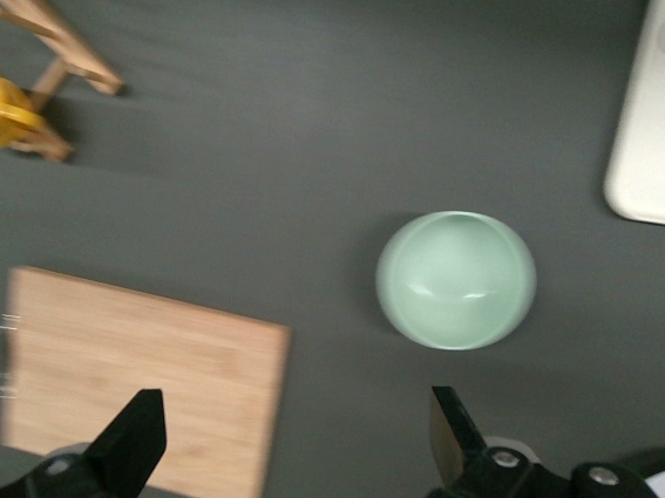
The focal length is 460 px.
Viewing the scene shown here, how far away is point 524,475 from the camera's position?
10.0 centimetres

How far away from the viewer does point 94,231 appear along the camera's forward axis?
524 millimetres

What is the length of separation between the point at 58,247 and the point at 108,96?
0.618ft

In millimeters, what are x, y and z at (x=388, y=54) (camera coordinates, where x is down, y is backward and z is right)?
(-196, -454, 56)

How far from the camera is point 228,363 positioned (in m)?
0.516

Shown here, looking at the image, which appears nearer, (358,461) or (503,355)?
(503,355)

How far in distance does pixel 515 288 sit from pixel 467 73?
0.216m

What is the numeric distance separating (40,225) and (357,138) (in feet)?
1.270

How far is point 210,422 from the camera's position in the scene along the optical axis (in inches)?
20.94

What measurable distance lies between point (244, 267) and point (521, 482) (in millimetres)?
435

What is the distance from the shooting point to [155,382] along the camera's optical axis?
532 millimetres

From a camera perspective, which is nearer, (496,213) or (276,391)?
(496,213)

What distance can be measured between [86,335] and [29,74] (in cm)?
30.6

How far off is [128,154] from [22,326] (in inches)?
9.92

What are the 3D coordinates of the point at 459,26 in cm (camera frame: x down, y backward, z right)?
(-21.8, -44.2, 12.4)

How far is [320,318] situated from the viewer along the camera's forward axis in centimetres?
50.7

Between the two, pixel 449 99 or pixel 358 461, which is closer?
pixel 449 99

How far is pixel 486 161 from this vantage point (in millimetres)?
459

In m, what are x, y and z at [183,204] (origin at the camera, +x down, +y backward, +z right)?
(-0.050, -0.506, -0.167)

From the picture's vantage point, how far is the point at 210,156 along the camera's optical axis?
493mm

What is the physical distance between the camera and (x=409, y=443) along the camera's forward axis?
0.518m
